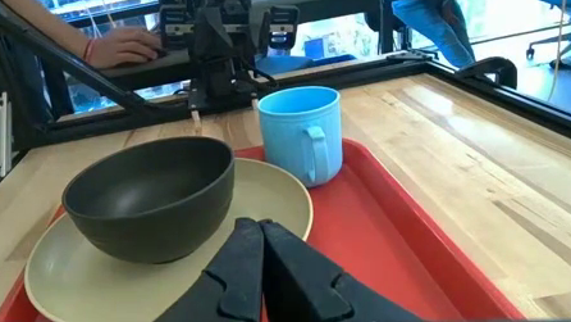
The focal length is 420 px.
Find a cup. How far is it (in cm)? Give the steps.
Pixel: (293, 148)
Edge pixels: (264, 138), (341, 135)
Apparent size = √((341 - 264)² + (138 - 135)²) = 77 px
Actual size ≈ 7.8 cm
Distance from the camera = focal length × actual size / apparent size = 420 × 7.8 / 77 = 42.5 cm
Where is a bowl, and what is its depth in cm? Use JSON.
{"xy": [181, 171], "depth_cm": 40.5}
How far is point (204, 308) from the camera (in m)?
0.06
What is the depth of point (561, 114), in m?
0.47
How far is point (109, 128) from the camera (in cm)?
75.5
